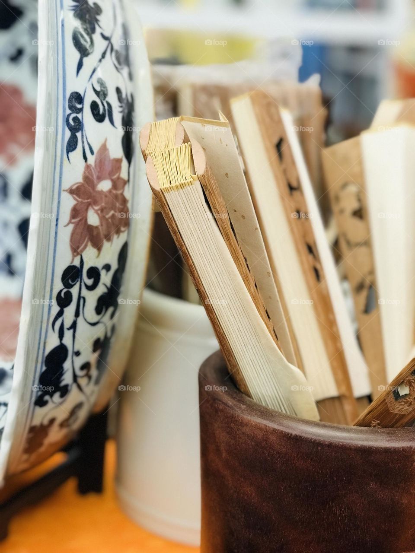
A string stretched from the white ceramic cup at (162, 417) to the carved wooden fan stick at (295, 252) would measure 0.144 m.
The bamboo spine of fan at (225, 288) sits 0.390 m from the camera.
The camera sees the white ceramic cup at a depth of 0.528 m.
